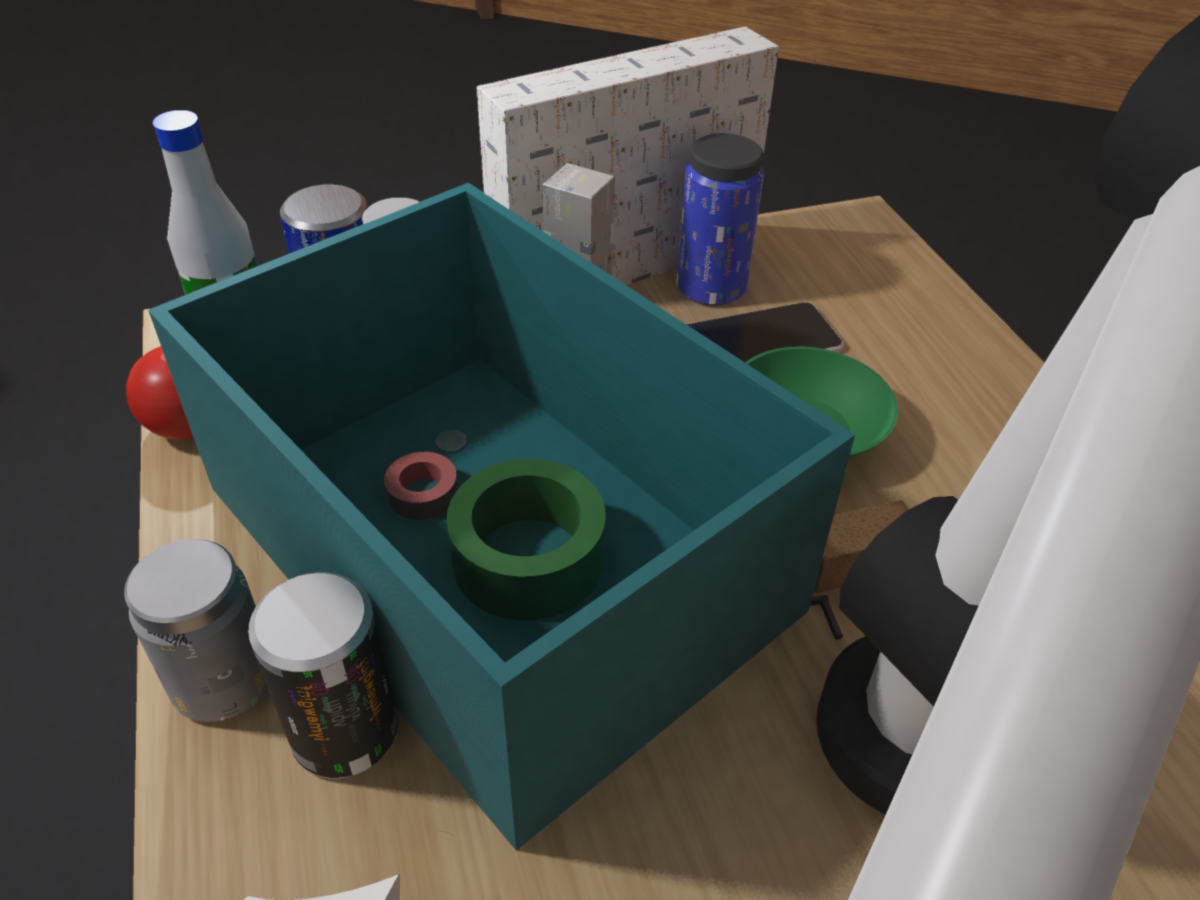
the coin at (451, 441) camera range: 32.2 inches
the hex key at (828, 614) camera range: 27.5 inches
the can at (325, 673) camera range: 21.0 inches
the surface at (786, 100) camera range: 104.8 inches
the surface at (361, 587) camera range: 22.3 inches
